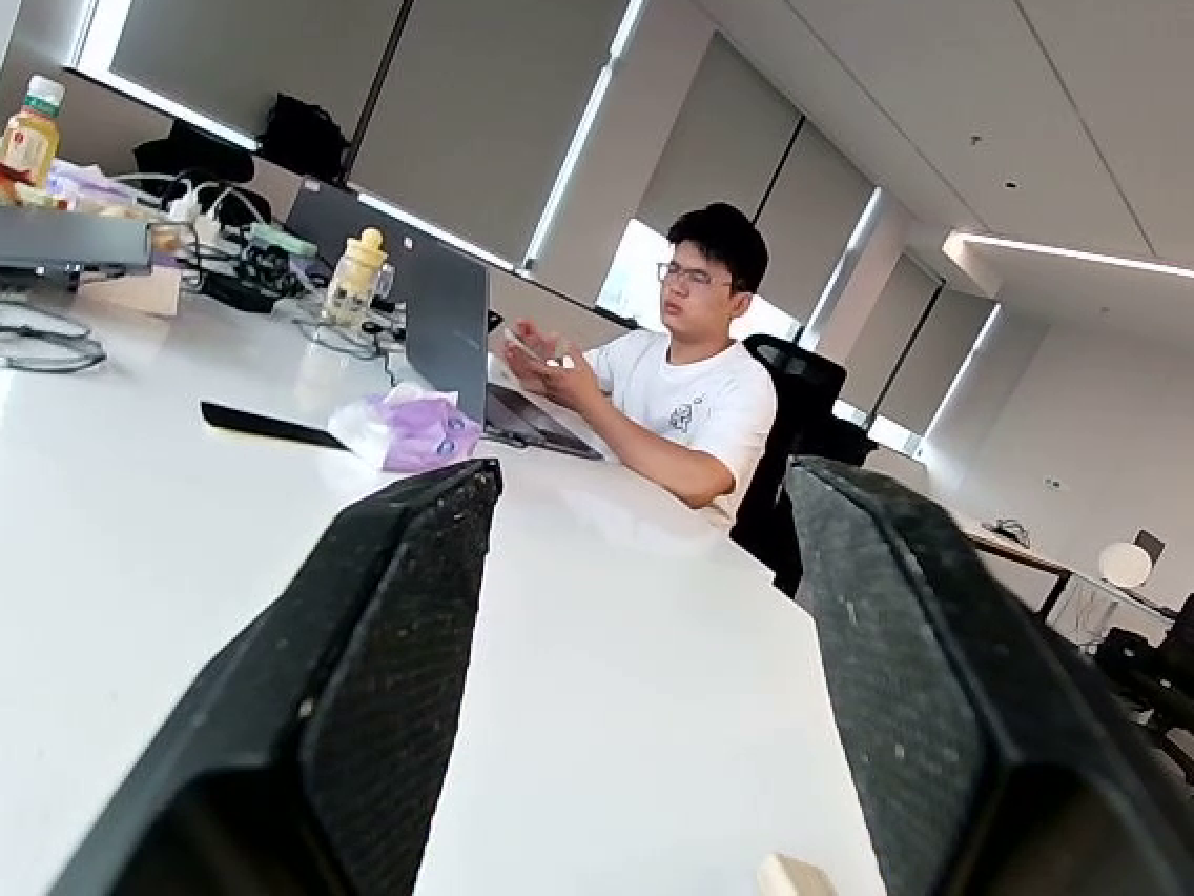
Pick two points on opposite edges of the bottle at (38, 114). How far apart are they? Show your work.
Physical size ≈ 13.2 cm
Edges: (21, 168), (50, 80)
Size in the image = √((50 - 21)² + (168 - 80)²) = 93 px
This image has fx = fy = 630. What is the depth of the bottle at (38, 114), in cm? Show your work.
Distance = focal length × physical size / size in the image = 630 × 13.2 / 93 = 89.4 cm
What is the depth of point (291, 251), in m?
1.26
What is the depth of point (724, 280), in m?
1.21
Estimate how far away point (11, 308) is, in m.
0.59
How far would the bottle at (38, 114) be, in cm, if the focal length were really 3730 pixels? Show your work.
Distance = focal length × physical size / size in the image = 3730 × 13.2 / 93 = 529.4 cm
